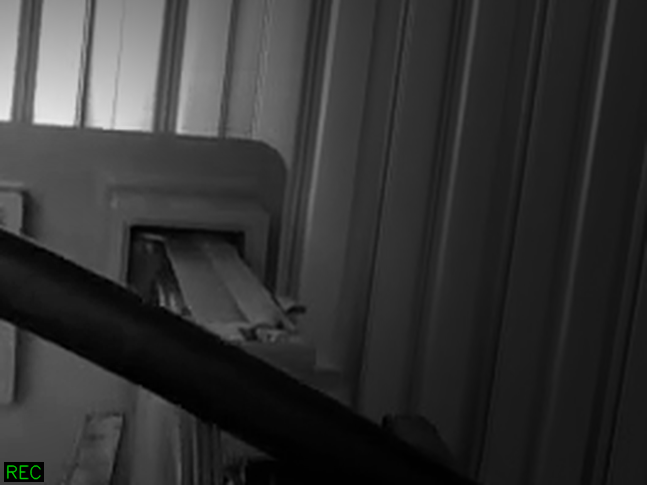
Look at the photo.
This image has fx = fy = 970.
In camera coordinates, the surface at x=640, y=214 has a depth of 30.0 cm.
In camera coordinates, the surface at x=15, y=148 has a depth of 25.3 cm.
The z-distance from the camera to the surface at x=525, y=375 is 29.9 cm.
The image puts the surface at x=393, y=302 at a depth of 28.7 cm.
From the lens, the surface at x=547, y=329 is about 29.8 cm away.
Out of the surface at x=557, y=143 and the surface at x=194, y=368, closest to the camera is the surface at x=194, y=368.
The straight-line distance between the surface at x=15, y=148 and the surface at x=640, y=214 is 18.3 cm.
